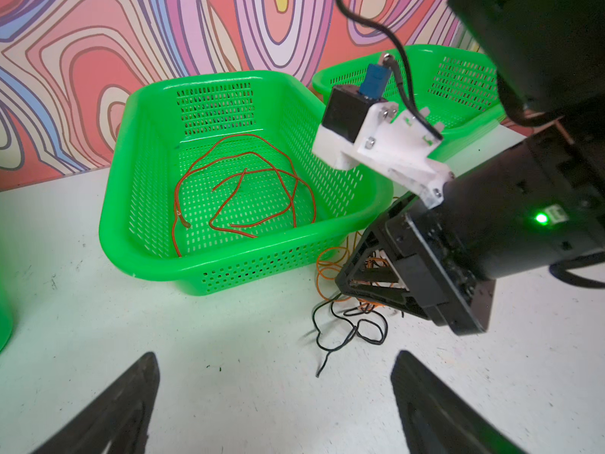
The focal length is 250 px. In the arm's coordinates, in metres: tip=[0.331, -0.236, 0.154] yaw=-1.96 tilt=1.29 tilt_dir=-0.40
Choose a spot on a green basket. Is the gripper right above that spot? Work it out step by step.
Green basket: at (181, 114)
Where the gripper would land: (270, 441)
Error right in the picture ≈ -0.159 m
Error up in the picture ≈ 0.409 m
Picture right, in the arm's axes = (cos(yaw), sin(yaw)) = (cos(-1.96), sin(-1.96)) = (-0.379, -0.925)
Picture up, in the arm's axes = (-sin(yaw), cos(yaw)) = (0.925, -0.379)
Move = error right · picture right + error up · picture up = -0.159 · (-0.379, -0.925) + 0.409 · (0.925, -0.379) = (0.439, -0.008) m
Goal = tip + move = (0.331, -0.236) + (0.439, -0.008) = (0.770, -0.244) m
Distance to move = √(0.439² + (-0.008)²) = 0.439 m
Lined up (within 0.02 m)? 0.439 ≥ 0.02, so no
